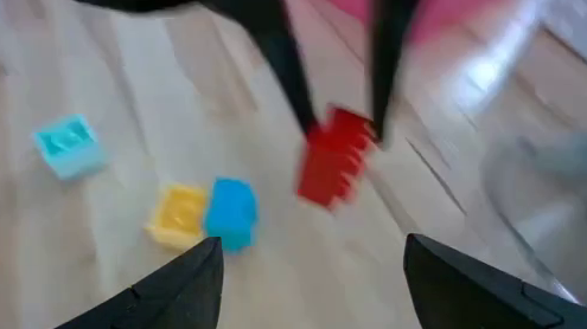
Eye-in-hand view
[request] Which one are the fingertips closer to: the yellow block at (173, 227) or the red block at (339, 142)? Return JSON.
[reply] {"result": "red block"}
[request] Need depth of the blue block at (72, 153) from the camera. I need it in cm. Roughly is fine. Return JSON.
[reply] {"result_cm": 24}
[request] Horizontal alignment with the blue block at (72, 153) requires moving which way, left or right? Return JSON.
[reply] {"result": "left"}
